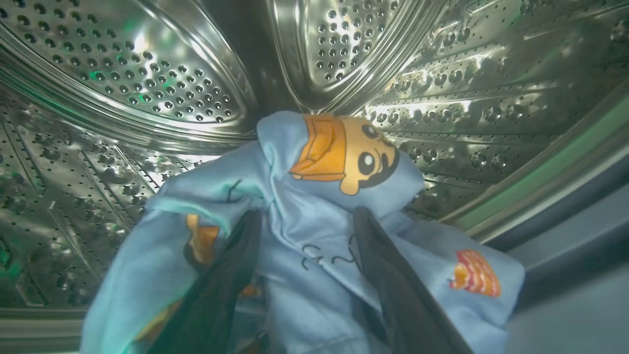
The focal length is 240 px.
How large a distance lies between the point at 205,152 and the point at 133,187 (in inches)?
4.02

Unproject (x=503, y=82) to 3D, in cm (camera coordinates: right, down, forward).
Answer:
(16.9, -9.3, 20.5)

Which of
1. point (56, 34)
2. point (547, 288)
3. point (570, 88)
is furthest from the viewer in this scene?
point (56, 34)

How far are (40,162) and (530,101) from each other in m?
0.435

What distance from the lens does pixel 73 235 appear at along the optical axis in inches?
8.19

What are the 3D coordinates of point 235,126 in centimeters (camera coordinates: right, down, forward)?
(-11.4, -9.2, 35.7)

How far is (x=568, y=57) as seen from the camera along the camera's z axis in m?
0.161

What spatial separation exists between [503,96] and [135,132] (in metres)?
0.415

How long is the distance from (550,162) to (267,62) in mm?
290

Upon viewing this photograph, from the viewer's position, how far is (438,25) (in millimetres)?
275

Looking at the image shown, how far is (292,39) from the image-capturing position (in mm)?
285

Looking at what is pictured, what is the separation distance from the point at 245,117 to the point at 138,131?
14.1 centimetres

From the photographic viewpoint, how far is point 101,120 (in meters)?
0.294

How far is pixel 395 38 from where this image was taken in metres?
0.309

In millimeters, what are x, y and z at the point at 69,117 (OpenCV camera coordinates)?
(-279, -81, 268)

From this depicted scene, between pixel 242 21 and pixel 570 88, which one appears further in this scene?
pixel 242 21

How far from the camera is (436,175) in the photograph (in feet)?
0.782

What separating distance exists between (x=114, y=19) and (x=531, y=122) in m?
0.397

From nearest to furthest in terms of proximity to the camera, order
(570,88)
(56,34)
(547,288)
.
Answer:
1. (547,288)
2. (570,88)
3. (56,34)

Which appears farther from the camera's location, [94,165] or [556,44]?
[94,165]

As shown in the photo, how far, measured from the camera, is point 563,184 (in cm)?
9.6

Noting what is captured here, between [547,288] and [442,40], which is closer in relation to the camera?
[547,288]

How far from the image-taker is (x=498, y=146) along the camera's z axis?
0.662 ft
